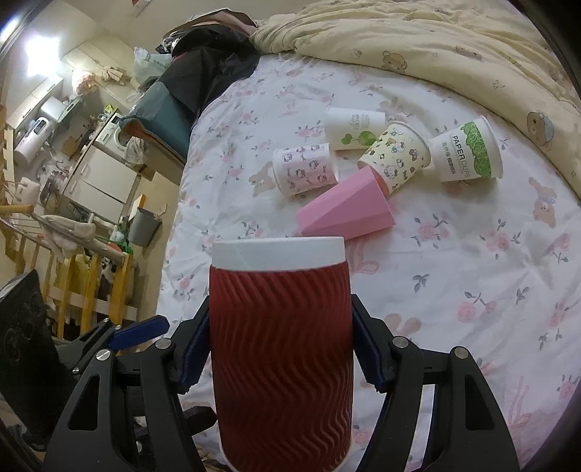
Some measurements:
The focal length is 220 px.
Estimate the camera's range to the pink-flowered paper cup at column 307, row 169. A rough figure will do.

257 mm

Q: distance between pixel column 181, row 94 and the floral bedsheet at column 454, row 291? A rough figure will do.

762 mm

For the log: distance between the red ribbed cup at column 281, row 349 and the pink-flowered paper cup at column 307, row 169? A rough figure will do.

224 mm

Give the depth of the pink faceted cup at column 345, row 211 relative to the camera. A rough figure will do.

211 mm

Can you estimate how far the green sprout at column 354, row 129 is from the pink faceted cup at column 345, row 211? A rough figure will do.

128 mm

